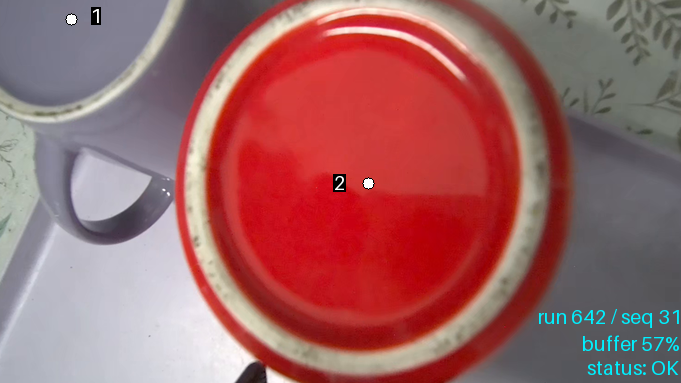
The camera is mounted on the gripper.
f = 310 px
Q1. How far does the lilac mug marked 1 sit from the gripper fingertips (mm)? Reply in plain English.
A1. I'd put it at 117 millimeters.

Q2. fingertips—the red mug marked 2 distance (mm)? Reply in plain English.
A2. The red mug marked 2 is 64 millimeters away.

